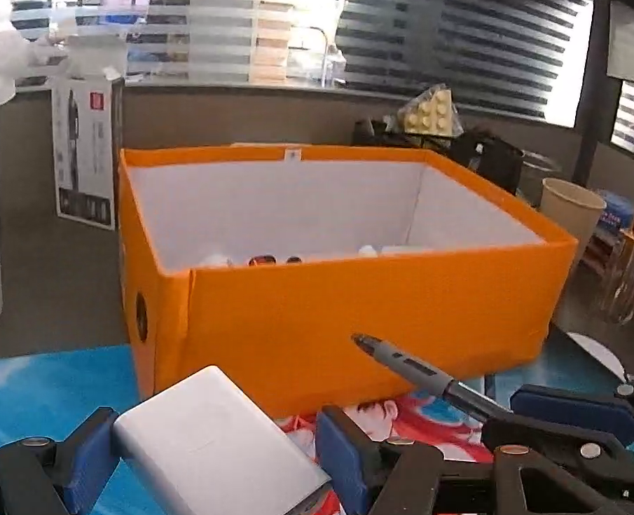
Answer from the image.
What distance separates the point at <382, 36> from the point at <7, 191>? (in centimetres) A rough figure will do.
It's about 45 centimetres.
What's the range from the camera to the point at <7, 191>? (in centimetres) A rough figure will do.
48 centimetres or so.
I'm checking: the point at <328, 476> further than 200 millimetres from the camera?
No
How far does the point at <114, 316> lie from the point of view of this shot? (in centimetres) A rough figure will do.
Depth: 36 centimetres.
